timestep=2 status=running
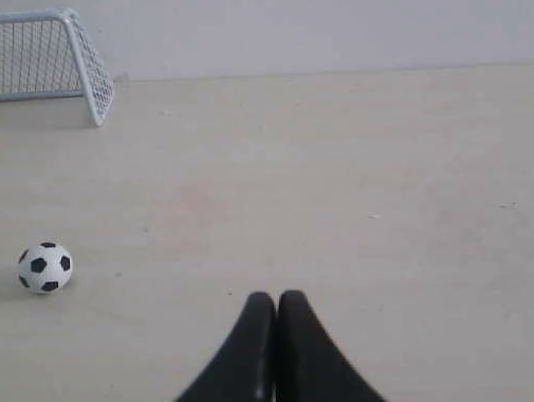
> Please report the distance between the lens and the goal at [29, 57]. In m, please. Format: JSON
{"result_m": 0.617}
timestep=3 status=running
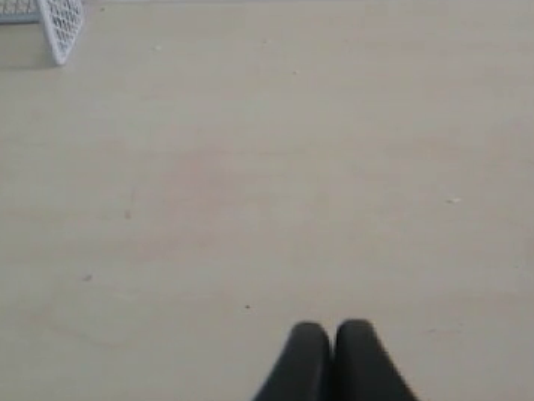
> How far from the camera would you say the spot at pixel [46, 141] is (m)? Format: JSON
{"result_m": 0.503}
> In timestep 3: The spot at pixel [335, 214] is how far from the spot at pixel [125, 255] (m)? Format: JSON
{"result_m": 0.117}
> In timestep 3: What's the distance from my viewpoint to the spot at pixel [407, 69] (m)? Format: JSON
{"result_m": 0.544}
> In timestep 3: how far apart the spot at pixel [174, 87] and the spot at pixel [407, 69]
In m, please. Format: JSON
{"result_m": 0.174}
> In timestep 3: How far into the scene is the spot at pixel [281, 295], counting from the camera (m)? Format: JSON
{"result_m": 0.370}
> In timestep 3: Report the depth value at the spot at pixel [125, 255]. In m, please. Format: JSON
{"result_m": 0.405}
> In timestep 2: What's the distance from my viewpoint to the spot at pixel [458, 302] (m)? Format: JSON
{"result_m": 0.345}
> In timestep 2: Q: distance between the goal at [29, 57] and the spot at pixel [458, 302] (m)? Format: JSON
{"result_m": 0.539}
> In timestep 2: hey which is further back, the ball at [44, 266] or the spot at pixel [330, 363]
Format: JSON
{"result": "ball at [44, 266]"}
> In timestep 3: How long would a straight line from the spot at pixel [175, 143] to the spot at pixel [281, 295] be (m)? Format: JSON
{"result_m": 0.161}
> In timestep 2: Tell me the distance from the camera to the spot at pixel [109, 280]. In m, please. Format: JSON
{"result_m": 0.386}
